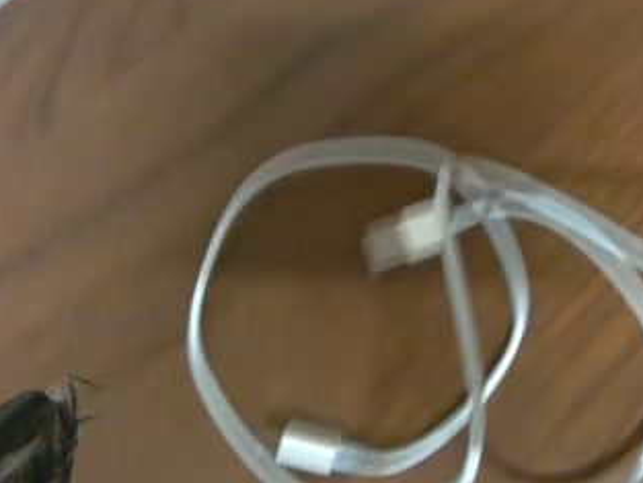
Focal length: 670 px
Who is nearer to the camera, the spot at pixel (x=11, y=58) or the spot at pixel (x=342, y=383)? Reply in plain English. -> That would be the spot at pixel (x=342, y=383).
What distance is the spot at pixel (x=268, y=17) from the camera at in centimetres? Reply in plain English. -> Approximately 24.6 cm.
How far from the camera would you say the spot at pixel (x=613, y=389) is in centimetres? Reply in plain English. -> Somewhere near 19.3 cm.
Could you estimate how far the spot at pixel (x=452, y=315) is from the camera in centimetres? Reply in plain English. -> Looks like 20.7 cm.
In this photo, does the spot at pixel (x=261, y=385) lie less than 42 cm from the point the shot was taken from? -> yes
